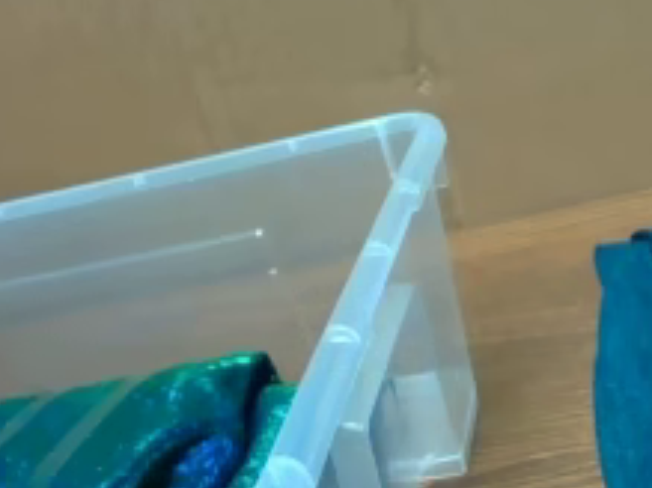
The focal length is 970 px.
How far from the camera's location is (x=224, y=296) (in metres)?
0.492

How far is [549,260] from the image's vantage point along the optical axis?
22.07 inches

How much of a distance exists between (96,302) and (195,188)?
9.0cm

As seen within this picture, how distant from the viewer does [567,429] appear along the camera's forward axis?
413 mm

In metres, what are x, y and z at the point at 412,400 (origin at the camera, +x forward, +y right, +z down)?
(0.383, 0.035, 0.062)

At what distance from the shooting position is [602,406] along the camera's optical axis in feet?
1.081

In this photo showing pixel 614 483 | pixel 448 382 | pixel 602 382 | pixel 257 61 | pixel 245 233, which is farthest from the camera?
pixel 257 61

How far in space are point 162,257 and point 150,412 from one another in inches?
3.90

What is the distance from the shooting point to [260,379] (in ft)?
1.493

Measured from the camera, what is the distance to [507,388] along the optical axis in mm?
458

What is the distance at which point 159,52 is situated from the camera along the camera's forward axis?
2.121ft

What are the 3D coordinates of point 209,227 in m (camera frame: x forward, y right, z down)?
(0.476, -0.053, -0.008)

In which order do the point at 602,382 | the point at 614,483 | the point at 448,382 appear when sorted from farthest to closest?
the point at 448,382
the point at 602,382
the point at 614,483

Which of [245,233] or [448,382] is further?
[245,233]

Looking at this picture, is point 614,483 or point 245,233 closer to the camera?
point 614,483

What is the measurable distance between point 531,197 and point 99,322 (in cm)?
28.4

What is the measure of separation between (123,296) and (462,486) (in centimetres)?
20.3

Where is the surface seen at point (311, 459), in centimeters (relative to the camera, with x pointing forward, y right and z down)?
(22.9, -0.3, 5.0)

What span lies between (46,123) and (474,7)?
301 mm

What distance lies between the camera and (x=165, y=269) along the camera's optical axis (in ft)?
1.619

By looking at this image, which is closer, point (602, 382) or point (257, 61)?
point (602, 382)

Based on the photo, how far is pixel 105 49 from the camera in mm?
653

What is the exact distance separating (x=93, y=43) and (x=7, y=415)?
0.921 ft
